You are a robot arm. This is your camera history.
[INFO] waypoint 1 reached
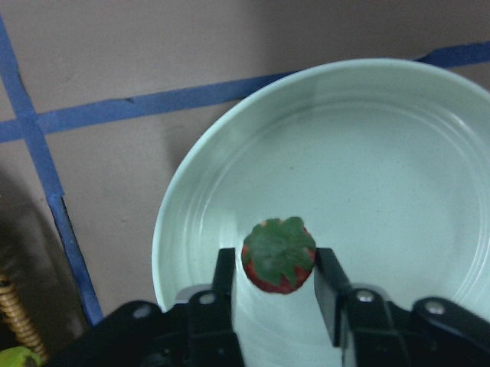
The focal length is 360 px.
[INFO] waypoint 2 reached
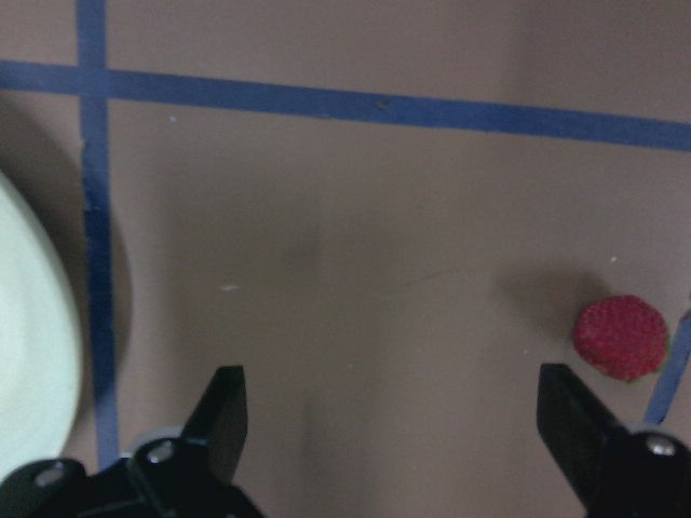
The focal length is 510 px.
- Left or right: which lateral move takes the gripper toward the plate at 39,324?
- Left.
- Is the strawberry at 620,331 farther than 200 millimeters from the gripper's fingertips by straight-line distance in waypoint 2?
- No.
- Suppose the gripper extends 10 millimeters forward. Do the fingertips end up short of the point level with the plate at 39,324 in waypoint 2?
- Yes.
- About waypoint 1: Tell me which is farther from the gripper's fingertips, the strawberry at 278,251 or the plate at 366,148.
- The plate.
